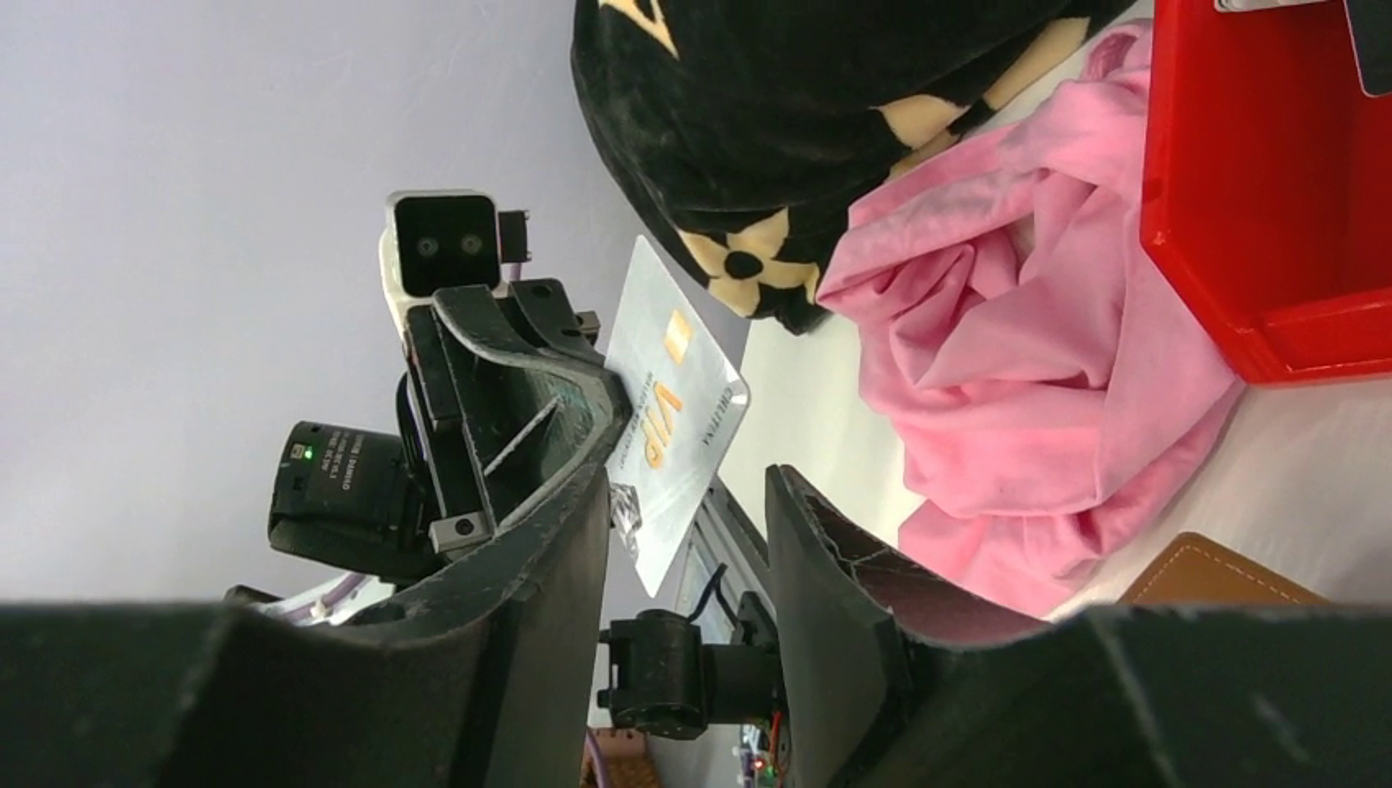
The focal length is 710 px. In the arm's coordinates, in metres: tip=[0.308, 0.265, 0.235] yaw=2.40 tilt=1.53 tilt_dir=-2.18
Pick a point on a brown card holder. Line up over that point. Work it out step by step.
Brown card holder: pixel (1200, 573)
Where the gripper would land: (716, 481)
Offset right in the picture ≈ -0.022 m (as if seen from straight overhead; perspective puts the point's pixel right of the landing spot)
Offset up in the picture ≈ 0.002 m
Picture right, in the arm's axes = (cos(yaw), sin(yaw)) = (cos(2.40), sin(2.40)) = (-0.737, 0.675)
Picture up, in the arm's axes = (-sin(yaw), cos(yaw)) = (-0.675, -0.737)
Move = offset right × picture right + offset up × picture up = -0.022 × (-0.737, 0.675) + 0.002 × (-0.675, -0.737) = (0.015, -0.016) m
New position = tip + move = (0.308, 0.265) + (0.015, -0.016) = (0.323, 0.249) m
Distance to move = √(0.015² + (-0.016)²) = 0.022 m
Lined up already (within 0.02 m)? 0.022 ≥ 0.02, so no
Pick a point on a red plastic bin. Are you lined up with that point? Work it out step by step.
Red plastic bin: pixel (1268, 140)
Where the gripper would land: (716, 481)
Offset right in the picture ≈ 0.046 m
Offset up in the picture ≈ 0.125 m
Picture right, in the arm's axes = (cos(yaw), sin(yaw)) = (cos(2.40), sin(2.40)) = (-0.737, 0.675)
Picture up, in the arm's axes = (-sin(yaw), cos(yaw)) = (-0.675, -0.737)
Move = offset right × picture right + offset up × picture up = 0.046 × (-0.737, 0.675) + 0.125 × (-0.675, -0.737) = (-0.118, -0.061) m
New position = tip + move = (0.308, 0.265) + (-0.118, -0.061) = (0.190, 0.204) m
Distance to move = √((-0.118)² + (-0.061)²) = 0.133 m
Lined up (within 0.02 m)? 0.133 ≥ 0.02, so no
